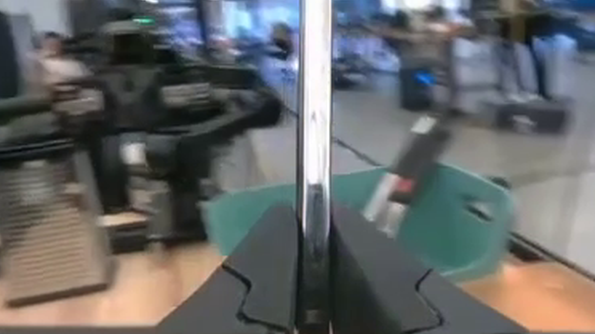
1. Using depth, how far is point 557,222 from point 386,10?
3.36 m
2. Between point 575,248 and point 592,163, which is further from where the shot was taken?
point 592,163
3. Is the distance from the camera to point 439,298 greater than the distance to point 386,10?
no
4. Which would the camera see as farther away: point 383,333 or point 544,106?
point 544,106
